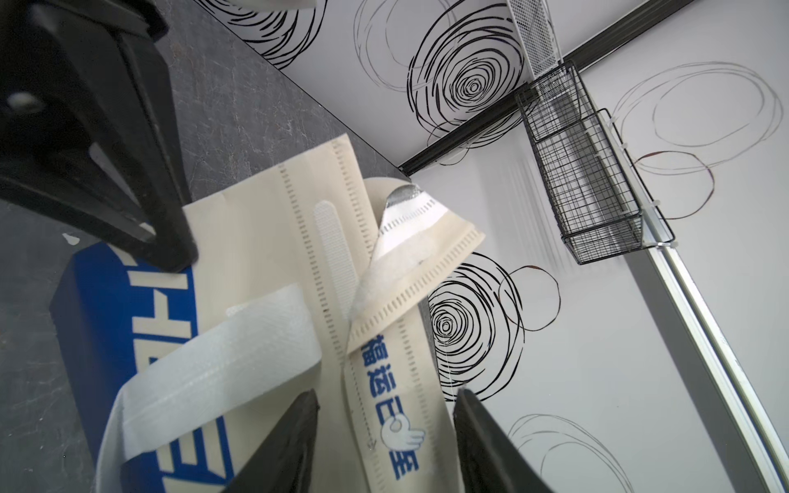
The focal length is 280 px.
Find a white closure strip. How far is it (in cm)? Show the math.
Pixel: (144, 422)
Endpoints: (99, 452), (310, 314)
Size in pixels = sqrt((310 - 99)**2 + (452 - 314)**2) = 252 px
Real size ~ 10.4 cm
Depth = focal length * real size / size in pixels = 280 * 10.4 / 252 = 11.6 cm
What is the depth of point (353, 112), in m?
0.654
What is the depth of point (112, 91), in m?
0.090
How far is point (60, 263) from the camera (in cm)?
21.6
